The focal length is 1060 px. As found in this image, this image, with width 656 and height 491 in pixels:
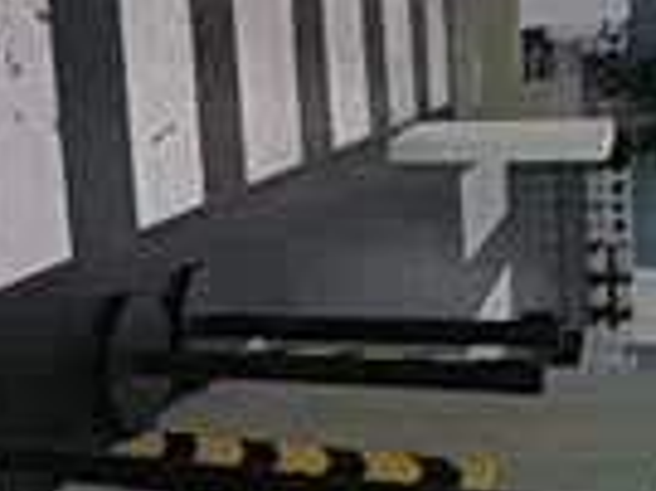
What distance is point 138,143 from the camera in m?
2.570

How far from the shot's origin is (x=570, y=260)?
1333.0cm

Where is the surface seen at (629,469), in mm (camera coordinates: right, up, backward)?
(610, -468, -2463)

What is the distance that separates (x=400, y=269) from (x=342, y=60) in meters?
1.405

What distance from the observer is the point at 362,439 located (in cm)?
267.9

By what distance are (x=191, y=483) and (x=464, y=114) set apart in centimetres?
587.6

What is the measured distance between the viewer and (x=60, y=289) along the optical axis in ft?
7.211

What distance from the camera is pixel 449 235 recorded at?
7.035 metres

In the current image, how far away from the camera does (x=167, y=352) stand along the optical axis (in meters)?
2.603

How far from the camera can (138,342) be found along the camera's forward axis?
2.473m

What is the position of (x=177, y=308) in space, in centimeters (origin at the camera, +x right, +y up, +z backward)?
(-39.7, -16.4, -273.9)

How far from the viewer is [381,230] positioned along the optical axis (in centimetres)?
510.8

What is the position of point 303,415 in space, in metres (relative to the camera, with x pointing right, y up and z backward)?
(-0.078, -0.431, -2.773)

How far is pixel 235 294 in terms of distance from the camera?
3.223 metres

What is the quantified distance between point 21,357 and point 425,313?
426.6 centimetres
